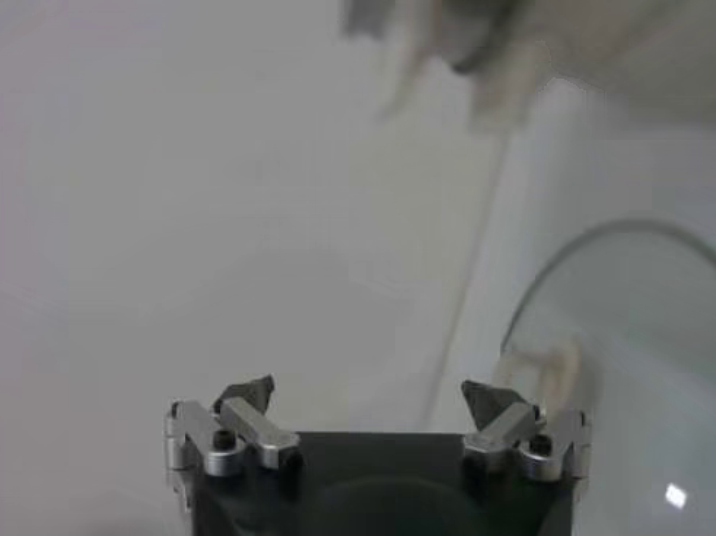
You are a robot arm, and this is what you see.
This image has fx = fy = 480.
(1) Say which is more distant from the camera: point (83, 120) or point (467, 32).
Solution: point (83, 120)
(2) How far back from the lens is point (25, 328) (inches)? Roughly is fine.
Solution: 23
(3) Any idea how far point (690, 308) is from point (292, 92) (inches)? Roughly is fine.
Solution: 18
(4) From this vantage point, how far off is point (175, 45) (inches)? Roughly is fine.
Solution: 21
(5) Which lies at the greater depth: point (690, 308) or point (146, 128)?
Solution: point (146, 128)
